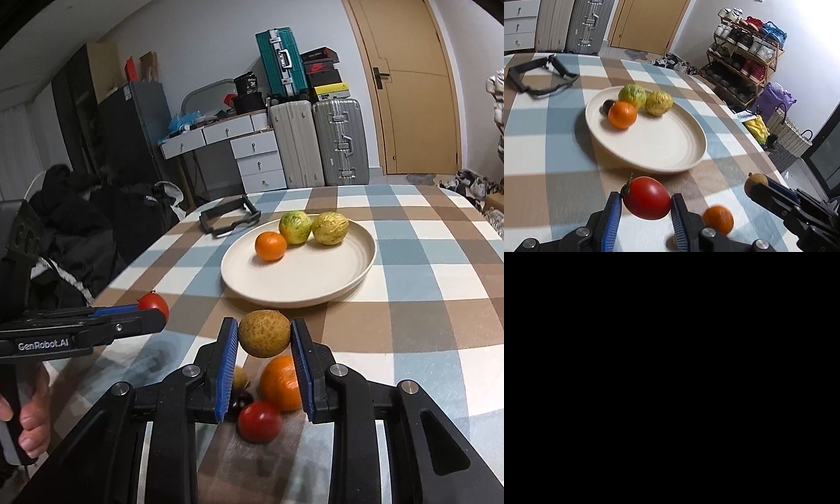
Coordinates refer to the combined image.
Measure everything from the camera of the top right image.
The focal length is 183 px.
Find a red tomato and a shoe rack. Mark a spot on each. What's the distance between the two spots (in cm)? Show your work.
Red tomato: pixel (647, 198), depth ~ 11.6 cm
Shoe rack: pixel (748, 54), depth ~ 156.3 cm
Gap across the image ~ 156.8 cm
Depth gap = 156.3 - 11.6 = 144.7 cm
Distance = sqrt(gap across the image**2 + depth gap**2) = sqrt(156.8**2 + 144.7**2) = 213.4 cm
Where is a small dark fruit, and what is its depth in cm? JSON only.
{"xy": [608, 106], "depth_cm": 34.2}
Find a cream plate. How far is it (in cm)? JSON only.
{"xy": [668, 154], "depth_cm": 33.2}
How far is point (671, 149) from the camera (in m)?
0.34
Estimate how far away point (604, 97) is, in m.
0.36
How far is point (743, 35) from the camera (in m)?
1.44
